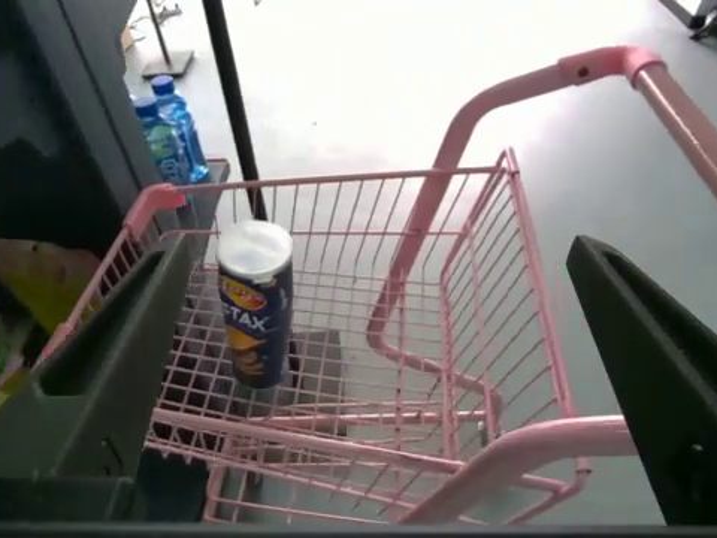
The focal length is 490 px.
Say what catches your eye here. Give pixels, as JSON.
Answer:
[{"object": "pink wire cart", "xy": [460, 224]}]

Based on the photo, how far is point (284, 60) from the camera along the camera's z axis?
245.2cm

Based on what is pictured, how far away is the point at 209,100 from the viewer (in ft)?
6.95

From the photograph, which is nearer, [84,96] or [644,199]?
[84,96]

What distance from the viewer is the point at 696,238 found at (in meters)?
1.60

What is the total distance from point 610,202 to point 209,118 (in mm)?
1576

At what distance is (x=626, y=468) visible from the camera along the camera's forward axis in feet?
3.58

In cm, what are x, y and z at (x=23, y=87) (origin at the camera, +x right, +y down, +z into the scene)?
(-31.4, -17.0, 44.1)

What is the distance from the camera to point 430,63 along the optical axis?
94.76 inches

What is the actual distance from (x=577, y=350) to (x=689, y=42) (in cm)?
201.1

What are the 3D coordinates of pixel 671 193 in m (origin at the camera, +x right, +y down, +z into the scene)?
(1.083, -0.262, 1.743)

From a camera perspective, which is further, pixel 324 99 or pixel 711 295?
pixel 324 99

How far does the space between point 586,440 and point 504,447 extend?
0.147 feet

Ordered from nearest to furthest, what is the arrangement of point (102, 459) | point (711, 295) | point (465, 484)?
point (102, 459), point (465, 484), point (711, 295)

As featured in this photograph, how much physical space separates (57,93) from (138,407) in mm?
506

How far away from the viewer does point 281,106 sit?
2198 millimetres

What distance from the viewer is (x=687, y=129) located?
0.40 m

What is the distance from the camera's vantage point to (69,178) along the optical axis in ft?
1.75
